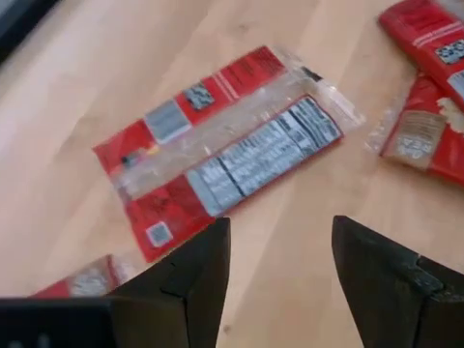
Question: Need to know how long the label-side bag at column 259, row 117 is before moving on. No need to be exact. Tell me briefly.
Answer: Around 17 centimeters, longest side.

